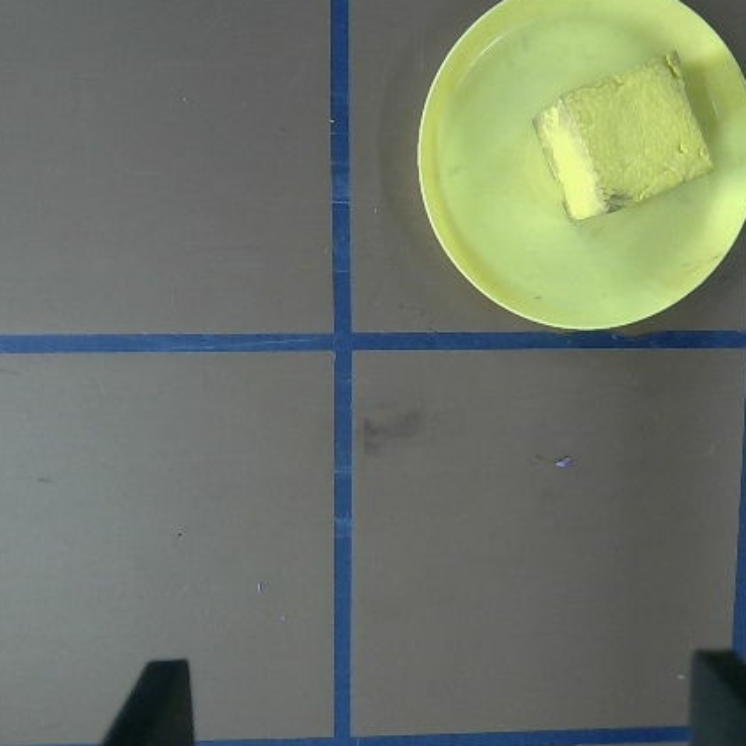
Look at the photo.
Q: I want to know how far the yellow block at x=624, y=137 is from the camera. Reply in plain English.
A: From where the picture was taken, the yellow block at x=624, y=137 is about 0.389 m away.
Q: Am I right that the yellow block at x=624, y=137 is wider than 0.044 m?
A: Yes.
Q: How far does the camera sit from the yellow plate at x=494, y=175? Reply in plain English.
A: The camera is separated from the yellow plate at x=494, y=175 by 0.447 m.
